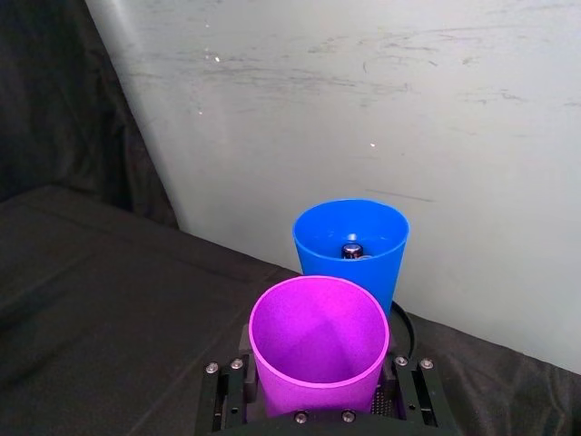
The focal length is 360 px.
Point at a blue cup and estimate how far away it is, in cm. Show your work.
Position in the image: (372, 224)
Opposite edges: (293, 236), (400, 263)
Size in the image = √((400 − 293)² + (263 − 236)²) = 110 px
True size ≈ 6.2 cm
Depth = focal length × true size / size in the image = 360 × 6.2 / 110 = 20.3 cm
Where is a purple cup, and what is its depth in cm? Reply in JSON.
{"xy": [320, 331], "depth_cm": 14.3}
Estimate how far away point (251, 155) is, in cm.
79.6
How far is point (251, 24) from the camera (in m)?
0.62
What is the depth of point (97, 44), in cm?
77.2
